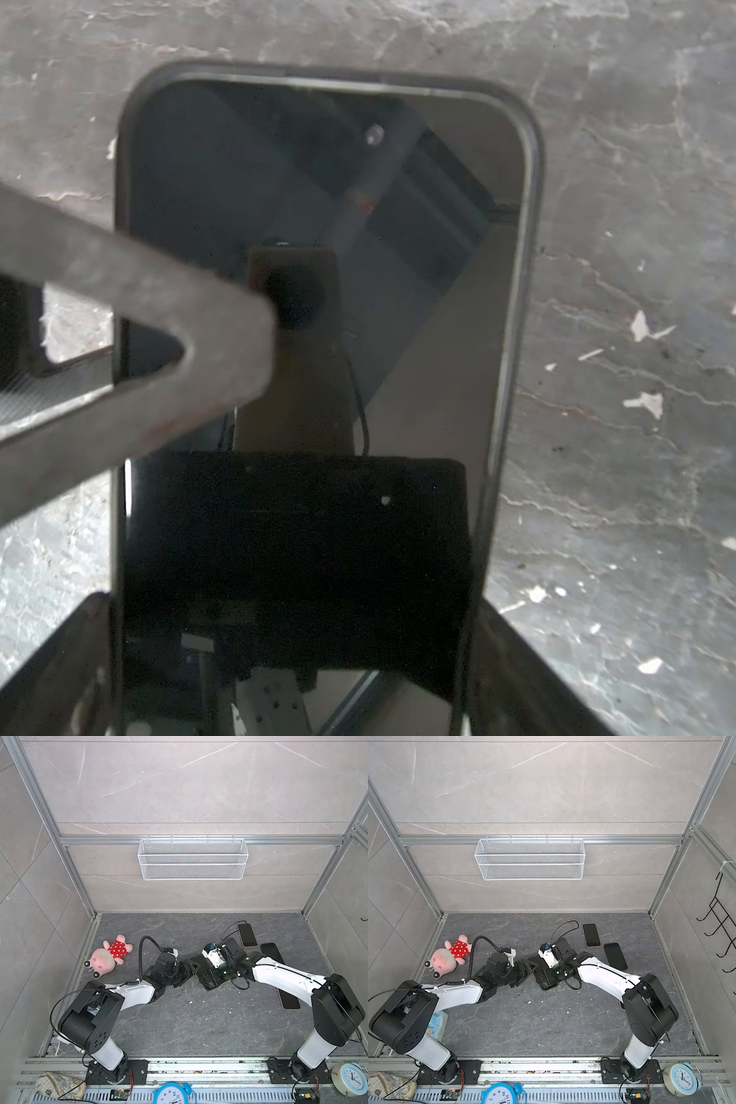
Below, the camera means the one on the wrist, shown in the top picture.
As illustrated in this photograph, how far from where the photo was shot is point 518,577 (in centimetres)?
16.9

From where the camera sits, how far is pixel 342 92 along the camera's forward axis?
0.08 meters

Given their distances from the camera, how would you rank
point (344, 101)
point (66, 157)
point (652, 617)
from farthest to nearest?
point (66, 157), point (652, 617), point (344, 101)

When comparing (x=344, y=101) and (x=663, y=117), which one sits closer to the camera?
(x=344, y=101)

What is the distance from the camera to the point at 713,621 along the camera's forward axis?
0.16 meters

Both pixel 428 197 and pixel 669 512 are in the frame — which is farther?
pixel 669 512

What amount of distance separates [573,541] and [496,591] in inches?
1.24

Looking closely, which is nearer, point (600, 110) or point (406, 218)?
point (406, 218)

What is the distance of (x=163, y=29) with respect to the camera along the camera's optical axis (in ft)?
0.67

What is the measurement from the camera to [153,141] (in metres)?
0.07

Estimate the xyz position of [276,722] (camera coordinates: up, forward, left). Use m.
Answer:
(-0.068, 0.088, 0.019)

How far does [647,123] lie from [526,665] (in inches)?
6.65

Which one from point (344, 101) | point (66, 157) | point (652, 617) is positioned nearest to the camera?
point (344, 101)

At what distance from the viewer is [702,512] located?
0.16 m

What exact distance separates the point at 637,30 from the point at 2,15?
322mm

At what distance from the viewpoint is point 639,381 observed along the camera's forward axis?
167mm

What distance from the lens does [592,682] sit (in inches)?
2.98

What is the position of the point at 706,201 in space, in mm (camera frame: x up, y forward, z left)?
(51, 167, -109)

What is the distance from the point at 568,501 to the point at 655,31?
0.511 ft

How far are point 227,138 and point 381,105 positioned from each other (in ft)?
0.10

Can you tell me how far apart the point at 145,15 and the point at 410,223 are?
0.22 meters

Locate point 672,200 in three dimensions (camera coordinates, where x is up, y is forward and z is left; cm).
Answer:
(5.3, 16.8, -10.0)

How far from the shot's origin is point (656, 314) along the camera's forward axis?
16.7 cm
